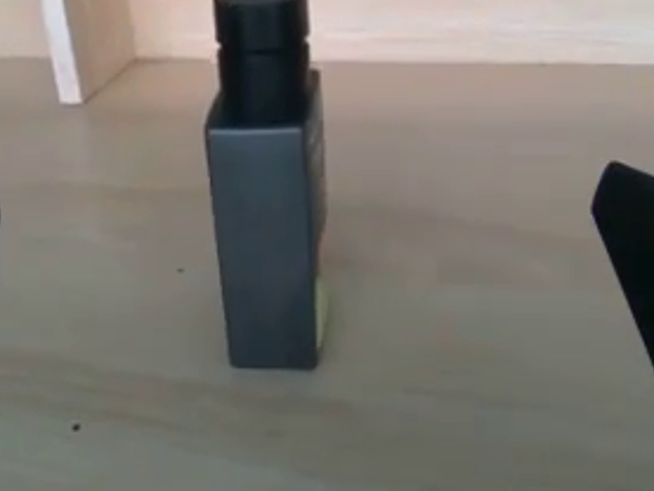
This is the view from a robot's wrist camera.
If you measured from the camera, would the point at 166,289 or the point at 327,46 be closer? The point at 166,289
Compare the point at 565,69 with the point at 459,293: which one is closer to the camera? The point at 459,293
what is distance of the point at 563,487 to the camera
Answer in centimetres. Around 25.7 centimeters
What's the depth to the point at 112,383 in centimetres? Around 29.9 centimeters
How far does the camera sit from the point at 381,119 in centimetres? Around 49.9 centimeters
how far between the point at 459,293 and the point at 381,119
Answer in centimetres. Around 18.6 centimeters
